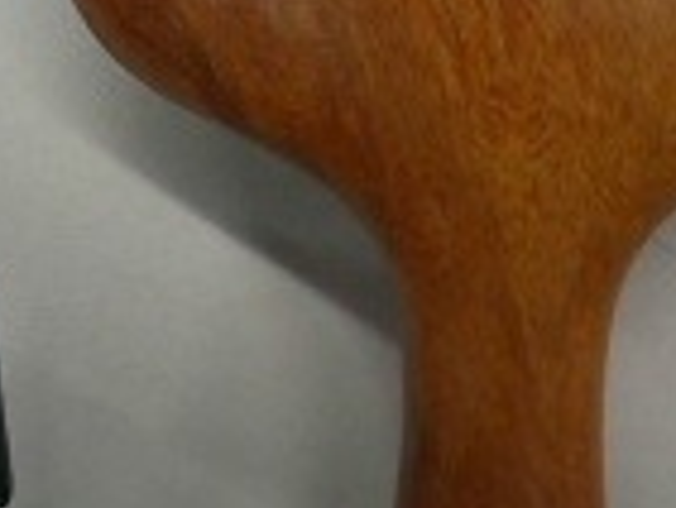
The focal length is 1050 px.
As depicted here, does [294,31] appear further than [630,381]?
No

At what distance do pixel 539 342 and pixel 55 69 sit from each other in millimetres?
77

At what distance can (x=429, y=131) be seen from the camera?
70mm

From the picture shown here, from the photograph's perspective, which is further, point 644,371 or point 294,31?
point 644,371

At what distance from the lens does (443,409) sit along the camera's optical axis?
0.07m

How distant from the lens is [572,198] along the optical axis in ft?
0.23

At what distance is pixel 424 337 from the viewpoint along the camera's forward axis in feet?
0.24

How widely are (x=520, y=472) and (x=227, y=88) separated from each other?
3.4 cm

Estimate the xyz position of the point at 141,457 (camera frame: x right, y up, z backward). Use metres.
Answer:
(-0.022, -0.023, -0.118)

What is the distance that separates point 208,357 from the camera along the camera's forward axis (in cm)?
11.9

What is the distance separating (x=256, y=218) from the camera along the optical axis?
12.0 centimetres

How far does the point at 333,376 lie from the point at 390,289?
12mm

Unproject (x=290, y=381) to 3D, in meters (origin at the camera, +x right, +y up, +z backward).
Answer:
(-0.005, -0.014, -0.117)

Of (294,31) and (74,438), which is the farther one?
(74,438)

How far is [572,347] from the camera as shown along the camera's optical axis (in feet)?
0.23

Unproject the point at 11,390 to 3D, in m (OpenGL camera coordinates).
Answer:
(-0.037, -0.015, -0.121)

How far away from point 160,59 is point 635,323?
0.06 metres

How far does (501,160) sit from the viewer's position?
70mm

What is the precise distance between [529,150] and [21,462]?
7.6 cm

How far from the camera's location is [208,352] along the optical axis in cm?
11.9
